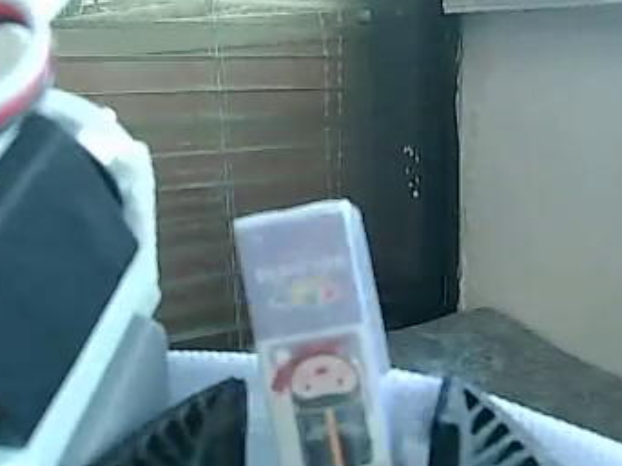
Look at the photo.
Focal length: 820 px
the small white stationery box @ [329, 392] camera range: 11.4 cm
distance between the small white stationery box @ [329, 392] and the spot at pixel [169, 436]: 2.3 cm
larger camera distance the spot at pixel [164, 49] or the spot at pixel [227, 407]: the spot at pixel [164, 49]
